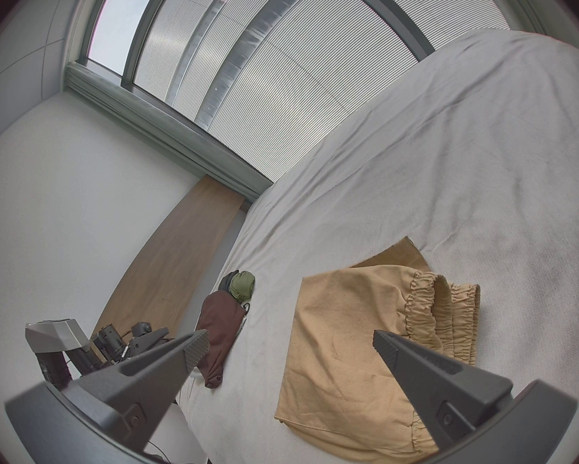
Prompt: For this image, determine the depth of the point at 155,185. Give it in mm. Return JSON.
Response: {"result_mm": 1113}

Prompt: Can you tell how far the point at 288,289 is from the camera (mm)? Return JSON.
Response: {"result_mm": 405}

Prompt: Report the depth difference of the point at 313,177 with respect to the point at 262,380. Give it in mm. Return JSON.
Response: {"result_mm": 414}

Prompt: Now determine: the point at 171,276 or the point at 432,218, which is farther from the camera? Return JSON.
Response: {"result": "point at 171,276"}

Prompt: What's the depth to the point at 406,357 (mm)? Return JSON.
Response: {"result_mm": 57}

